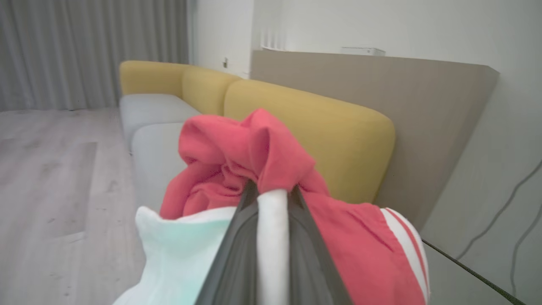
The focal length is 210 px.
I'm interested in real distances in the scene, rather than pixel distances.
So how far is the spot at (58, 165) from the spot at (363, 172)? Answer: Roughly 76.9 inches
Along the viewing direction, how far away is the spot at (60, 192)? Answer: Roughly 45.4 inches
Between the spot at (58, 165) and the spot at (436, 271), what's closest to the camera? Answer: The spot at (436, 271)
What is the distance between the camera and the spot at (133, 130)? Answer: Roughly 54.1 inches
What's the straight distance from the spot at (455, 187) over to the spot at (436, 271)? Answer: Roughly 21.8 inches
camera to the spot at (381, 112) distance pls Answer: Roughly 36.2 inches
